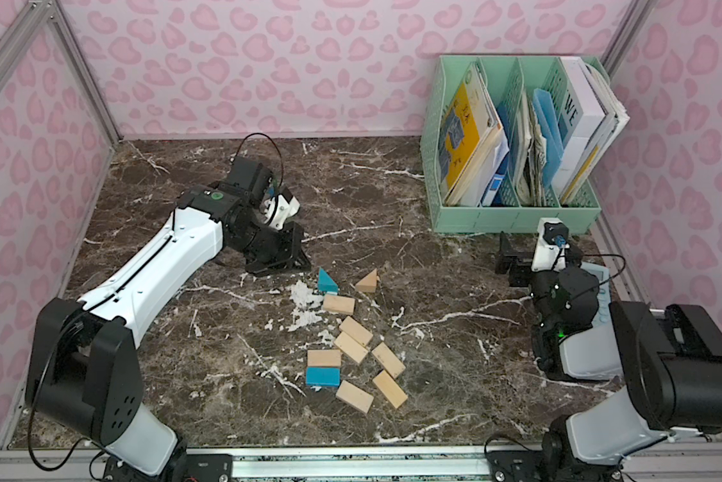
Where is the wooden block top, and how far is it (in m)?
(332, 303), 0.934 m
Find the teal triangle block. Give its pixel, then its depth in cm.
(327, 284), 94.9 cm
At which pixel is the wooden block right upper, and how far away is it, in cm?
(385, 355), 86.9 cm
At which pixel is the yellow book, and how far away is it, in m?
(469, 123), 0.986 m
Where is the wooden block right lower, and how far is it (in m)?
(383, 380), 0.839 m
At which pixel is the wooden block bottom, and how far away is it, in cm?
(354, 396), 82.7 cm
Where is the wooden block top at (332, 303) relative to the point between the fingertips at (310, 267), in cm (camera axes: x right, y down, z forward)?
4.2, 9.3, 11.3
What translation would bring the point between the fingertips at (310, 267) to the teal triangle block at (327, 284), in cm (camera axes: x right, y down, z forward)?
3.2, 5.7, 12.8
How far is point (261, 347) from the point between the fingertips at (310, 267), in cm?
19.7
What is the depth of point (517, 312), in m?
0.931
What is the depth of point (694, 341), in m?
0.518
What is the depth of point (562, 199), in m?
1.073
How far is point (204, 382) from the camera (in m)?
0.850
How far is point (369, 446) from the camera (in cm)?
79.0
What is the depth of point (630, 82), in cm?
105.6
